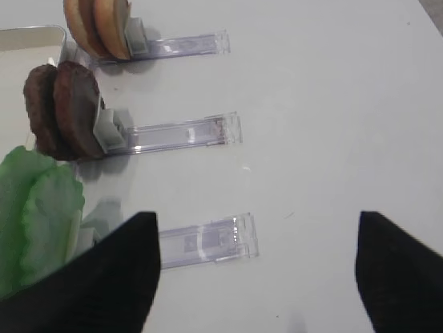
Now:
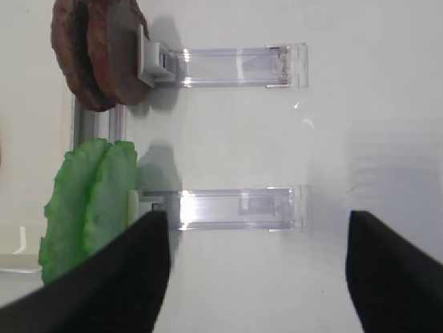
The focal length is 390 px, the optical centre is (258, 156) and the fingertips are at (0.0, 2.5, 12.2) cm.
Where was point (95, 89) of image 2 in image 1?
[54, 128]
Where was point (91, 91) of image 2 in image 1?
[50, 132]
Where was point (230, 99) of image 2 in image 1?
[175, 158]
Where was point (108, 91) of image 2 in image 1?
[65, 126]
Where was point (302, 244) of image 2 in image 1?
[249, 271]
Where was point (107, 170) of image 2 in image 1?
[55, 176]
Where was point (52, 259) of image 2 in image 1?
out of view
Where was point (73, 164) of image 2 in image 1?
[21, 155]
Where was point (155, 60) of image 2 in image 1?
[109, 119]
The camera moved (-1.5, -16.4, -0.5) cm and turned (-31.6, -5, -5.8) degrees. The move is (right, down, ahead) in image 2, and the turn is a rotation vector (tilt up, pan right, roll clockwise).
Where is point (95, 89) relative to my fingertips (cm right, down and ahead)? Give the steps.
In image 1: (54, 128)
Lens distortion: small
With the camera's turn undone = (54, 128) rotated by (31.6, 5, 5.8) degrees = (71, -142)
Shift in y = -142 - 89 = -231 px
Pixels from centre = -142 - 156 = -298 px
Depth = (focal length × move down - pixels from centre × move ahead) / shift = (390 × (-16.4) - (-298) × (-0.5)) / (-231) = (-6396 - 149) / (-231) = -6545 / (-231) = 28.3 cm
Right of the camera = (x - centre x) × depth / focal length = (95 - 258) × 28.3 / 390 = -11.8 cm
Down from the camera = (y - centre y) × depth / focal length = (89 - 156) × 28.3 / 390 = -4.9 cm
Offset = (right, down, depth) - fingertips = (-11.8, -4.9, 28.3) - (0.0, 2.5, 12.2) = (-11.8, -7.4, 16.1) cm
Between the fingers? no
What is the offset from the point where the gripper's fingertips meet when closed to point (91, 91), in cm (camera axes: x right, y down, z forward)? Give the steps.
In image 1: (50, 132)
Lens distortion: small
With the camera's turn undone = (50, 132) rotated by (31.6, 5, 5.8) degrees = (67, -136)
Shift in y = -136 - 91 = -227 px
Pixels from centre = -136 - 156 = -292 px
Depth = (focal length × move down - pixels from centre × move ahead) / shift = (390 × (-16.4) - (-292) × (-0.5)) / (-227) = (-6396 - 146) / (-227) = -6542 / (-227) = 28.8 cm
Right of the camera = (x - centre x) × depth / focal length = (91 - 258) × 28.8 / 390 = -12.3 cm
Down from the camera = (y - centre y) × depth / focal length = (91 - 156) × 28.8 / 390 = -4.8 cm
Offset = (right, down, depth) - fingertips = (-12.3, -4.8, 28.8) - (0.0, 2.5, 12.2) = (-12.3, -7.3, 16.6) cm
Between the fingers? no
